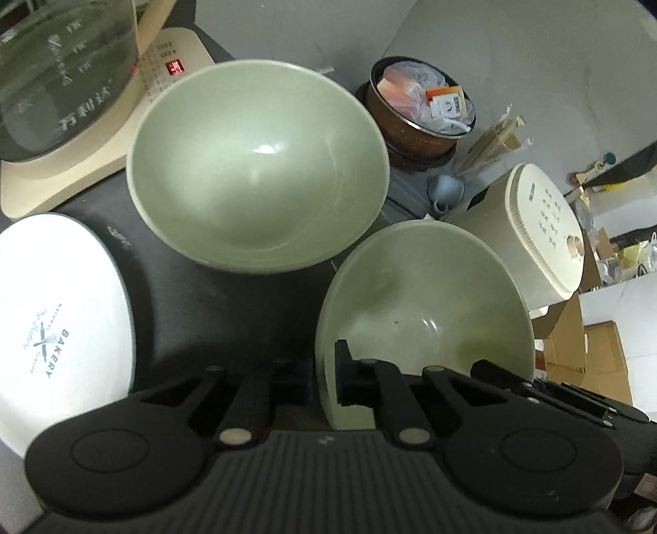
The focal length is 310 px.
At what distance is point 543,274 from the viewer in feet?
1.017

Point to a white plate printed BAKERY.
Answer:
[58,312]

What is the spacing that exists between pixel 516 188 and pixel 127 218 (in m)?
0.425

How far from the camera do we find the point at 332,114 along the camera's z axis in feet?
0.596

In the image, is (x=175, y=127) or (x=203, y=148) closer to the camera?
(x=175, y=127)

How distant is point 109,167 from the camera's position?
0.559ft

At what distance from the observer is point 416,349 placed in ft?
0.655

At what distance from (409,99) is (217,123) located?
0.424m

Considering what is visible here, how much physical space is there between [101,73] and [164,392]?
183 millimetres

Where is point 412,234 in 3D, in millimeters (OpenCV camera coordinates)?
(48, -20, 166)

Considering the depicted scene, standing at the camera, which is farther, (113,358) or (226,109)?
(226,109)

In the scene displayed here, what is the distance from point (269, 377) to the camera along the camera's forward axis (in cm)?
8.9

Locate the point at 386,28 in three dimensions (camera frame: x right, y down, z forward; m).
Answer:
(0.141, -0.567, 0.534)

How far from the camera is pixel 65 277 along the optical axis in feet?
0.494

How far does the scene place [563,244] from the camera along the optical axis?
33.6 centimetres

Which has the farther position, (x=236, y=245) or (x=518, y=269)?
(x=518, y=269)

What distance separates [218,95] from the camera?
6.55 inches

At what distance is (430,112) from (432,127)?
3.4 cm
